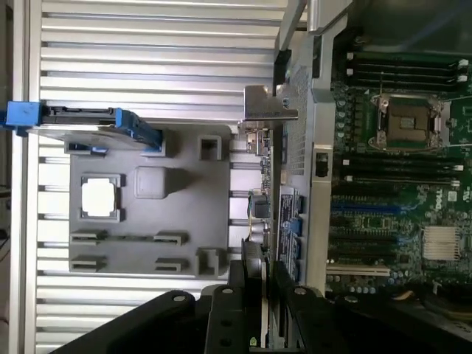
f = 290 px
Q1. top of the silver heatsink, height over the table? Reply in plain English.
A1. It reaches 26 millimeters.

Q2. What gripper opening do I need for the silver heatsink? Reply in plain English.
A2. Looks like 45 millimeters.

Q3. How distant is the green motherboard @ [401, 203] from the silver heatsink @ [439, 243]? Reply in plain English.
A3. Straight line: 71 millimeters.

